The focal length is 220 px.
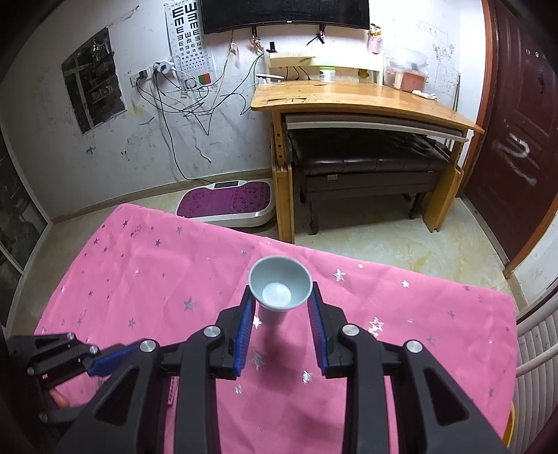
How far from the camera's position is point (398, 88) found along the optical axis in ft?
3.080

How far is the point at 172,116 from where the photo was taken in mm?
1153

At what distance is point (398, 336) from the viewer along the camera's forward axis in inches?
5.34

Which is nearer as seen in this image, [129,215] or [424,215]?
[129,215]

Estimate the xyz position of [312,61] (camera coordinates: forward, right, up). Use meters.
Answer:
(0.931, 0.191, 1.031)

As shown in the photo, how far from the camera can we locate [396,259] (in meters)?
1.034

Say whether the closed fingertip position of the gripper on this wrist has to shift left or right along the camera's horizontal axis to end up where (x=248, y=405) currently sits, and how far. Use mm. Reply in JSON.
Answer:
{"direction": "left", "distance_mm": 23}

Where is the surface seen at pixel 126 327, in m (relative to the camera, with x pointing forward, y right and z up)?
(0.153, -0.147, -0.086)

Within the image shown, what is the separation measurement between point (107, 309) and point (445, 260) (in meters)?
1.435

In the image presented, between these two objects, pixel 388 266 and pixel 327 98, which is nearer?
pixel 388 266

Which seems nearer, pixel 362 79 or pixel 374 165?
pixel 374 165

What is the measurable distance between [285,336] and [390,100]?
3.213 feet

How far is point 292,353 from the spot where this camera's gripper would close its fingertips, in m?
0.048

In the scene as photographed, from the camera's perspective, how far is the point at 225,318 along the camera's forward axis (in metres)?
0.091

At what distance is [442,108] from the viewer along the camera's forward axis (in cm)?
74.5

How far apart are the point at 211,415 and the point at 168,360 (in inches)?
1.26

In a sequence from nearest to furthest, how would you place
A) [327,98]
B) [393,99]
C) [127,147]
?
[327,98] < [393,99] < [127,147]

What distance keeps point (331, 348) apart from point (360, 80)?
152.4cm

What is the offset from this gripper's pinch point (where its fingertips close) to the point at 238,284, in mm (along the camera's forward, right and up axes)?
(51, -37, -3)

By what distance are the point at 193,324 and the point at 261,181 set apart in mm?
1445

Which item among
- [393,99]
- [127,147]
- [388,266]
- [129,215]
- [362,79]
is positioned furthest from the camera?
[127,147]

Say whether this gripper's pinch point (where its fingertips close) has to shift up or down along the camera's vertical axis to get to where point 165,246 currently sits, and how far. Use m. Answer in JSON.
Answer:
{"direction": "up", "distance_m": 0.027}

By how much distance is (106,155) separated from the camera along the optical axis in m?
1.267

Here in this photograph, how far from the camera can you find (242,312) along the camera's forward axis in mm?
94

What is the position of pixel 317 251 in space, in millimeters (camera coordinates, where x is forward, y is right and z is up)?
(196, 35, -13)

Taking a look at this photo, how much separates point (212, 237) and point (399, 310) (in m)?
0.193

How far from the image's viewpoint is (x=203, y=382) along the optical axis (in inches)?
2.05
